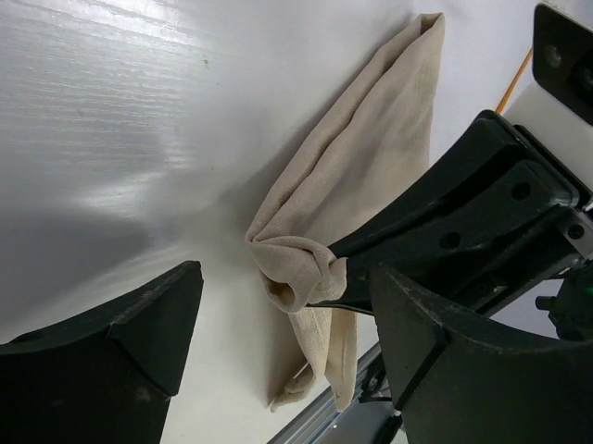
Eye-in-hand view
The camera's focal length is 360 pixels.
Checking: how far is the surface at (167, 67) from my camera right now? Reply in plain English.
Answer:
Roughly 13 cm.
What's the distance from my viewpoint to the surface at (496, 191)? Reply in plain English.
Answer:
That's 15 cm.
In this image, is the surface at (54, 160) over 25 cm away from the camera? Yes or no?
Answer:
No.
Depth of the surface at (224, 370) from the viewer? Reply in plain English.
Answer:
The depth is 24 cm.
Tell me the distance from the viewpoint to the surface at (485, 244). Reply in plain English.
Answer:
16 cm from the camera.
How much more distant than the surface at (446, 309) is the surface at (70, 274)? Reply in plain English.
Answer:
It's 4 cm farther away.
